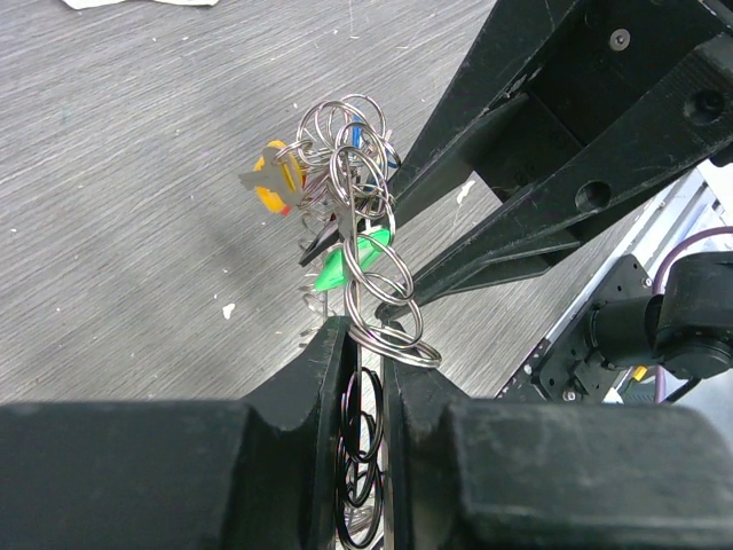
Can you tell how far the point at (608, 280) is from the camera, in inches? Roughly 17.9 in.
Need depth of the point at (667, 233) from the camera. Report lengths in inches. Roughly 20.8 in from the viewpoint.
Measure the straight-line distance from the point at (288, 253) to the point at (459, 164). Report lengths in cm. They're about 18.8 cm apart.
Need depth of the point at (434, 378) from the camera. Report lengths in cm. About 9.3 cm.
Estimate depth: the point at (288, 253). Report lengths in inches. 12.9 in.
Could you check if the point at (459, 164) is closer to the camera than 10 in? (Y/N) Y
